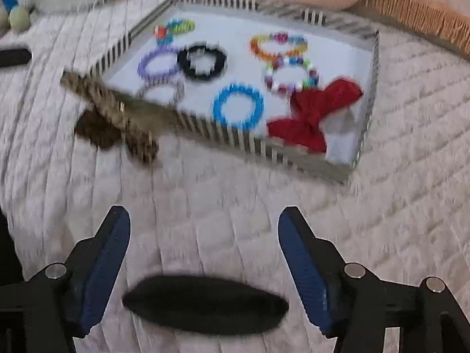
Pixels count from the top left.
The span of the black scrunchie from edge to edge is 6.2 centimeters.
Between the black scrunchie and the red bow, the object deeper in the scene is the black scrunchie.
